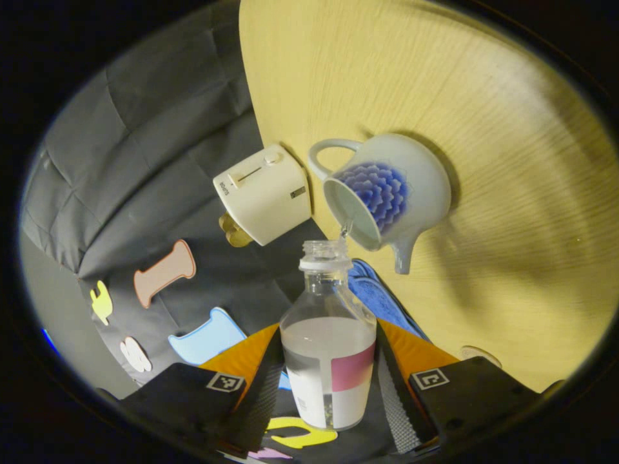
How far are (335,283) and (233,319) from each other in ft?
1.67

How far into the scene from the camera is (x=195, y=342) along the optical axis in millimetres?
472

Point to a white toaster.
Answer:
(260, 193)

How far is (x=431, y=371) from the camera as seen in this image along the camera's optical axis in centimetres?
5.8

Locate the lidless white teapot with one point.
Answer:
(420, 186)

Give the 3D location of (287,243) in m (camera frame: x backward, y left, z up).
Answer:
(-0.568, 0.062, -0.038)

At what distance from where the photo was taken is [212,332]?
483 millimetres

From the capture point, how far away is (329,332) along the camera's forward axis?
3.74 inches

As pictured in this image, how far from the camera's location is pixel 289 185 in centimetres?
35.1

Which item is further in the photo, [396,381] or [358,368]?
[358,368]

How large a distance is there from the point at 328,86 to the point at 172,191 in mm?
678

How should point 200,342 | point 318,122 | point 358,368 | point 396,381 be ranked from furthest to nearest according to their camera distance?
point 200,342
point 318,122
point 358,368
point 396,381

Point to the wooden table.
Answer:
(490, 129)

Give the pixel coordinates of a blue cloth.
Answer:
[378,293]

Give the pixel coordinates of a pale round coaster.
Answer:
[477,353]

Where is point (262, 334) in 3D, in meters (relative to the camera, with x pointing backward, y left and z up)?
(-0.114, 0.031, -0.073)

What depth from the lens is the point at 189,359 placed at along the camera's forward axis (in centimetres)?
45.4

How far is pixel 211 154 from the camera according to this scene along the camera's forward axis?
23.34 inches

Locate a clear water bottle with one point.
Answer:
(329, 361)

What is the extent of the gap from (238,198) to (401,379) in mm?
340

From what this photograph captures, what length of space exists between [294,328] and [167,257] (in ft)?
2.18

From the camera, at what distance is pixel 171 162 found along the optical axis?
55.0 cm
